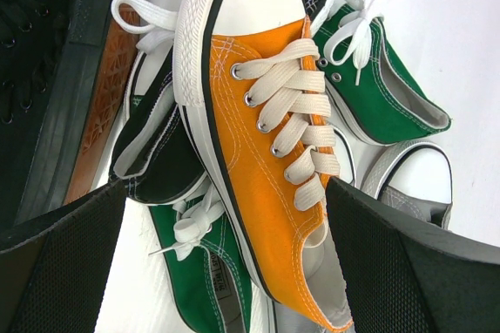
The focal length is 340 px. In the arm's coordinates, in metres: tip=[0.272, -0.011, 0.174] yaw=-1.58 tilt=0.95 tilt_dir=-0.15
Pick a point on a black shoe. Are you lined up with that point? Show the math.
Black shoe: at (5, 23)
Where the gripper would land if it went straight down: (200, 178)
Gap right in the picture ≈ -0.133 m
Gap up in the picture ≈ 0.108 m
Picture right, in the arm's axes = (cos(yaw), sin(yaw)) = (cos(-1.58), sin(-1.58)) = (-0.009, -1.000)
Picture up, in the arm's axes = (-sin(yaw), cos(yaw)) = (1.000, -0.009)
Move = gap right · picture right + gap up · picture up = -0.133 · (-0.009, -1.000) + 0.108 · (1.000, -0.009) = (0.109, 0.132) m
New position = tip + move = (0.272, -0.011) + (0.109, 0.132) = (0.381, 0.121) m
Distance to move = √(0.109² + 0.132²) = 0.171 m
Lined up (within 0.02 m)? 0.171 ≥ 0.02, so no
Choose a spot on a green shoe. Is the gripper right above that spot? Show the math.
Green shoe: at (376, 97)
Where the gripper would land if it went straight down: (200, 178)
Gap right in the picture ≈ 0.152 m
Gap up in the picture ≈ 0.065 m
Picture right, in the arm's axes = (cos(yaw), sin(yaw)) = (cos(-1.58), sin(-1.58)) = (-0.009, -1.000)
Picture up, in the arm's axes = (-sin(yaw), cos(yaw)) = (1.000, -0.009)
Move = gap right · picture right + gap up · picture up = 0.152 · (-0.009, -1.000) + 0.065 · (1.000, -0.009) = (0.064, -0.153) m
New position = tip + move = (0.272, -0.011) + (0.064, -0.153) = (0.336, -0.164) m
Distance to move = √(0.064² + (-0.153)²) = 0.166 m
Lined up (within 0.02 m)? 0.166 ≥ 0.02, so no
